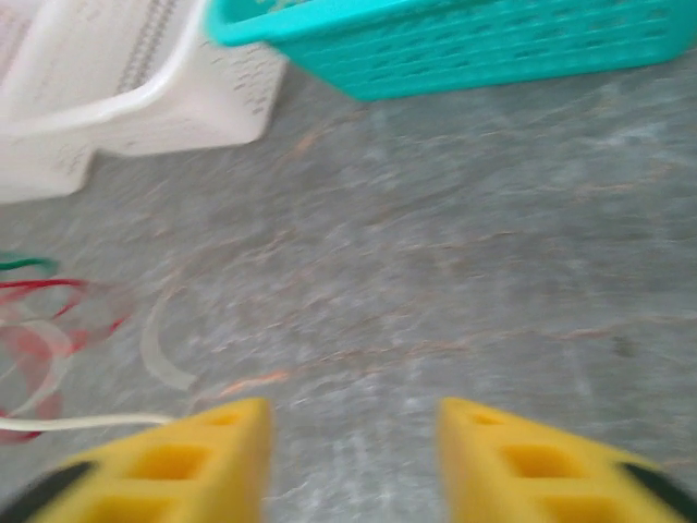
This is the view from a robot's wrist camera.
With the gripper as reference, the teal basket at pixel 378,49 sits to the right.
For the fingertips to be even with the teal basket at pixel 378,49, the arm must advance 18 cm.
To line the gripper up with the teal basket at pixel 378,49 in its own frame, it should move 1 cm right and 7 cm up.
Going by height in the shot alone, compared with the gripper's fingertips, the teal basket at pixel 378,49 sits higher.
